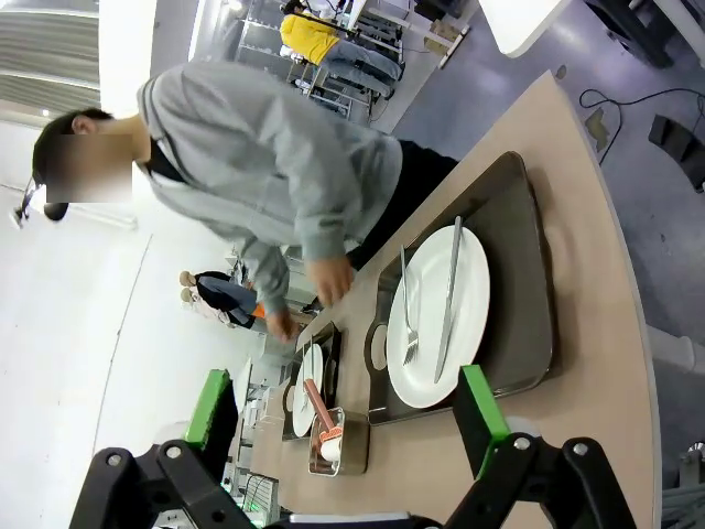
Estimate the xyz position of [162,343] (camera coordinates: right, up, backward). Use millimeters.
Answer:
(-2665, -999, -5096)

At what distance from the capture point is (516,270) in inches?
17.19

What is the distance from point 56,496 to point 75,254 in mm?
3445

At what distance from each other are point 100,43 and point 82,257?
334.9cm

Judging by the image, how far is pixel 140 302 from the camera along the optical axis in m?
5.153

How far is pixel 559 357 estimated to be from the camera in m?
0.345

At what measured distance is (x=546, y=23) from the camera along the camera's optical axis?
1.666 ft

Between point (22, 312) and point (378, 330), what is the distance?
5788 mm

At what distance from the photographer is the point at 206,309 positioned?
16.207ft

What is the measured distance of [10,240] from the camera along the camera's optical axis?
439.4cm

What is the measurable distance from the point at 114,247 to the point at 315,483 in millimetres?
5675

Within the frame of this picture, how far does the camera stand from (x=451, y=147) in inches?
99.08

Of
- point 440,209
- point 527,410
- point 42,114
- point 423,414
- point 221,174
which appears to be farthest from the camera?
point 42,114

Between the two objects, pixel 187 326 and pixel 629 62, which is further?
pixel 187 326

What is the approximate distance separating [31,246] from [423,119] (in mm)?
5611

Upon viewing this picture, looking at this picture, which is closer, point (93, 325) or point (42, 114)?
point (42, 114)

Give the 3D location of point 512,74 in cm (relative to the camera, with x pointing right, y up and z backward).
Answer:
(91.3, 113.1, -198.0)

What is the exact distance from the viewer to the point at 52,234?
4.793 m

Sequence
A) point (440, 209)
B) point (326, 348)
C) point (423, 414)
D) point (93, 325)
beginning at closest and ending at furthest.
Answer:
point (423, 414) → point (440, 209) → point (326, 348) → point (93, 325)

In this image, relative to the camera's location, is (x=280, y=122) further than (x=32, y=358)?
No

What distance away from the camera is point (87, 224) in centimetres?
513.2

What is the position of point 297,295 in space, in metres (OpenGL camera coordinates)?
(-0.681, -0.297, -4.872)

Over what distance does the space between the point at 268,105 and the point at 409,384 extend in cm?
54.9
